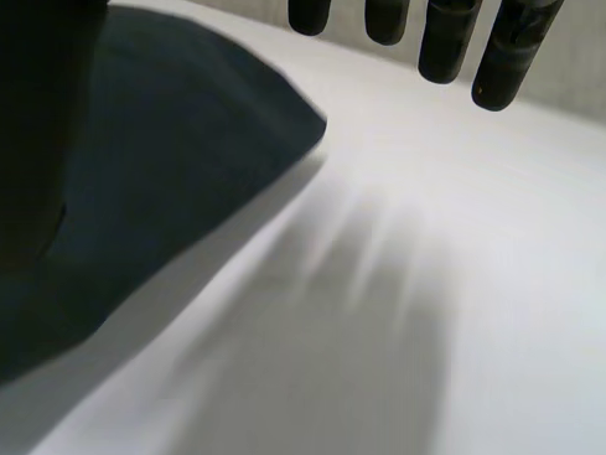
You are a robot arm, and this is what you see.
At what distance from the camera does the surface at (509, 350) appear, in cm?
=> 23 centimetres
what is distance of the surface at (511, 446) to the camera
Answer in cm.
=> 19 centimetres
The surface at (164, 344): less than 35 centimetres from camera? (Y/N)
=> Y
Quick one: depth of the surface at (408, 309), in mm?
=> 239 millimetres
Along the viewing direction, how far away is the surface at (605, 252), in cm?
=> 35 centimetres
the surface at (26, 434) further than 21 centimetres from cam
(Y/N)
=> N
